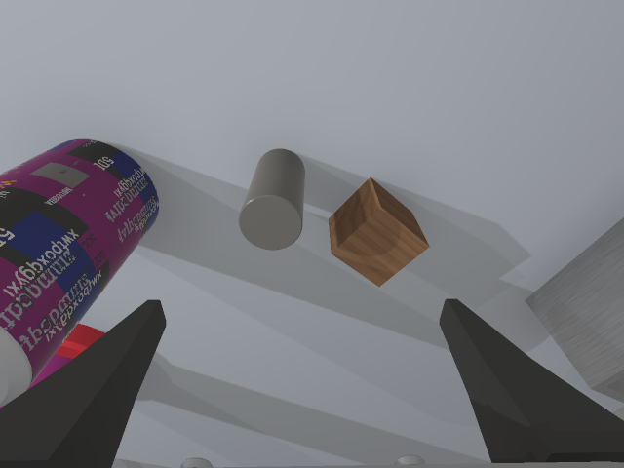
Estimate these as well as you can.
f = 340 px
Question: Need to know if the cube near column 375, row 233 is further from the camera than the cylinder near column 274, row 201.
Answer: Yes.

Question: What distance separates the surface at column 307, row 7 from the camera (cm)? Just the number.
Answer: 15.7

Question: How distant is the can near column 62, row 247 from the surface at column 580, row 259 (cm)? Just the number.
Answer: 29.7

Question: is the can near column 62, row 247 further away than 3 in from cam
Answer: Yes.

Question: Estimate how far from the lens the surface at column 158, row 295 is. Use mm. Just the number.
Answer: 254

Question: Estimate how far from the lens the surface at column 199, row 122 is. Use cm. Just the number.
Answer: 18.5

